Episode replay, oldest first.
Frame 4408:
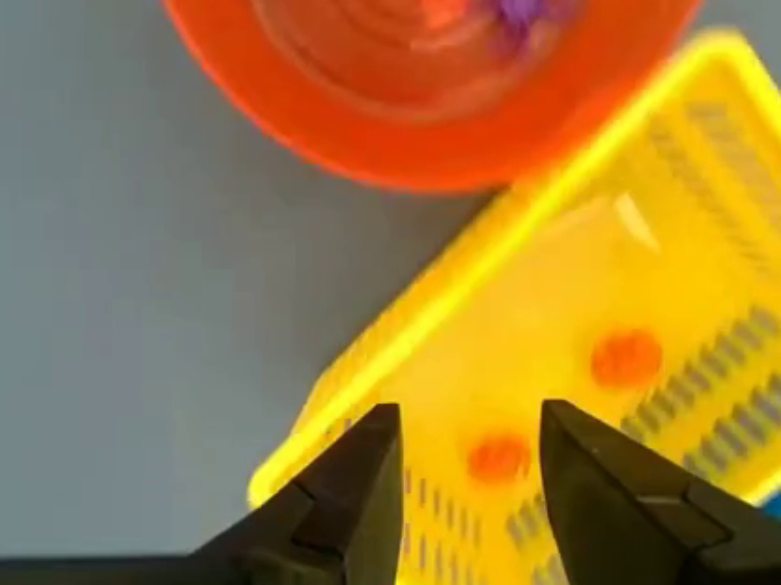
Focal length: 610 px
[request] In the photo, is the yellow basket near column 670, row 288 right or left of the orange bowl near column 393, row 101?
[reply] right
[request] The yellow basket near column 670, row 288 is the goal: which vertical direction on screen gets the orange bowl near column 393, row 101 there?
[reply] down
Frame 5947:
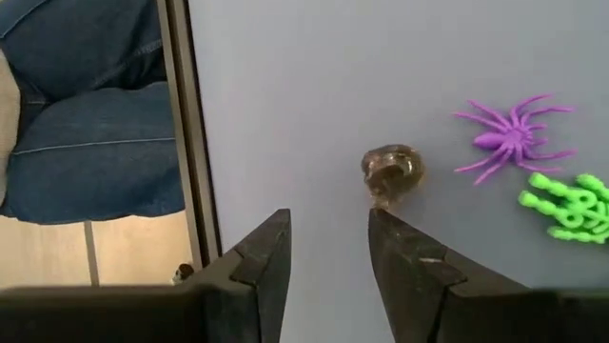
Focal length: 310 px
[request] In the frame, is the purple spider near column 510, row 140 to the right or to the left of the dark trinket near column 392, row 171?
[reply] right
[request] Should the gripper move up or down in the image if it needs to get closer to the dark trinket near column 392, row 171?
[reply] up
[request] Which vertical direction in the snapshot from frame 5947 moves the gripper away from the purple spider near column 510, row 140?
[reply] down
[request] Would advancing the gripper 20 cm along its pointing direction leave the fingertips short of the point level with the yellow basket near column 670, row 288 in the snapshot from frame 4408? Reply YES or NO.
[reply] NO
